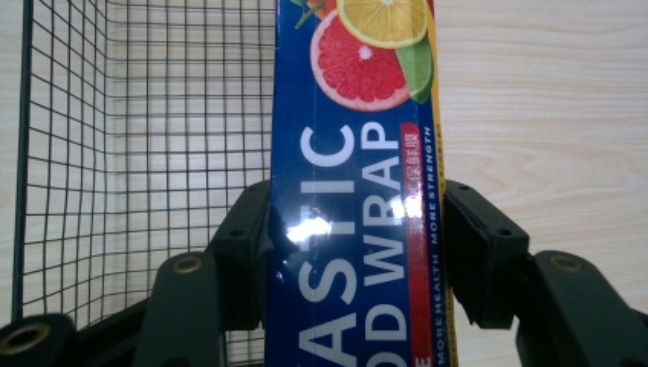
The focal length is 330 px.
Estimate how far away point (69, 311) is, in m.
0.207
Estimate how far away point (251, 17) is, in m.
0.241
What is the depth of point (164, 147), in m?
0.225
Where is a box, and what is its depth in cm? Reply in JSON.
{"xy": [361, 297], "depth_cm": 7.0}
